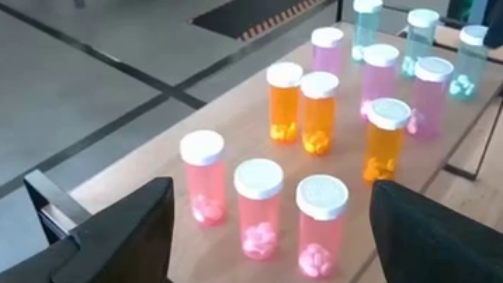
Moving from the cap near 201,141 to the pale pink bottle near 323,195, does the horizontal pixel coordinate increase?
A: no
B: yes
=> B
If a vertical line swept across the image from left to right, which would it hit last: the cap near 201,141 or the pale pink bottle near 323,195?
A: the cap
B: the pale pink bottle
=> B
